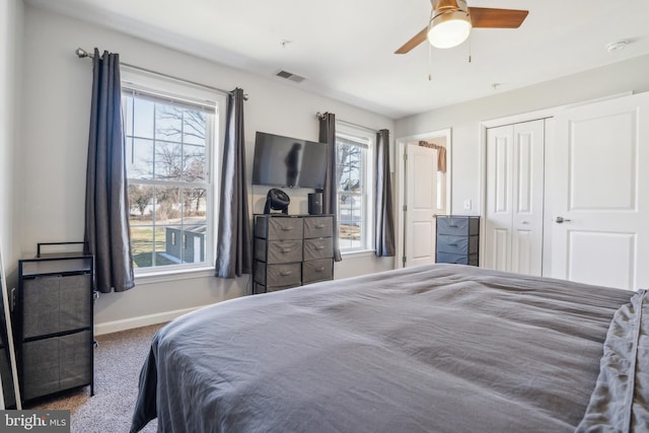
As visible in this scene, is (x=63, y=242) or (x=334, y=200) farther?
(x=334, y=200)

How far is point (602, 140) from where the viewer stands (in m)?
3.02

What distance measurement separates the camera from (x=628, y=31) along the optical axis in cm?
264

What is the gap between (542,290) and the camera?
158 centimetres

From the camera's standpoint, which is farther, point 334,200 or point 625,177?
point 334,200

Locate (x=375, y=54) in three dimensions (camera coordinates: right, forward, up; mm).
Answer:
(498, 3055, 1577)

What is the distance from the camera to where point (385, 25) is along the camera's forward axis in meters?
2.59

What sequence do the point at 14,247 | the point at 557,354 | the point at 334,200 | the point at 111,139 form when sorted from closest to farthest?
the point at 557,354, the point at 14,247, the point at 111,139, the point at 334,200

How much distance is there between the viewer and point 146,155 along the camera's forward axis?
2.88 m

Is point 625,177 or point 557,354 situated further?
point 625,177

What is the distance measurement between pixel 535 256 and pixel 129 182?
14.4ft

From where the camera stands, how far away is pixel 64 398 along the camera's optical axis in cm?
178

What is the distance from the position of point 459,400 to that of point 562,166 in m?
3.54

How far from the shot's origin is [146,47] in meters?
2.78

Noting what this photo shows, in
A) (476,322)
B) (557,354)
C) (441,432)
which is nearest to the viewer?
(441,432)

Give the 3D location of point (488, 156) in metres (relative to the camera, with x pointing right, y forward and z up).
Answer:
(2.14, 4.11, 0.78)

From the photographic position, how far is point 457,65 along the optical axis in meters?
3.24

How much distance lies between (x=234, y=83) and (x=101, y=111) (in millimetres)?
1311

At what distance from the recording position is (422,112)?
476 cm

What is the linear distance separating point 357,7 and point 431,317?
7.51ft

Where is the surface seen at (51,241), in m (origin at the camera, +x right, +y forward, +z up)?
(-2.05, 2.36, -0.19)

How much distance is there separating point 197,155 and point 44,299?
1.85m

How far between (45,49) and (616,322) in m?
3.70
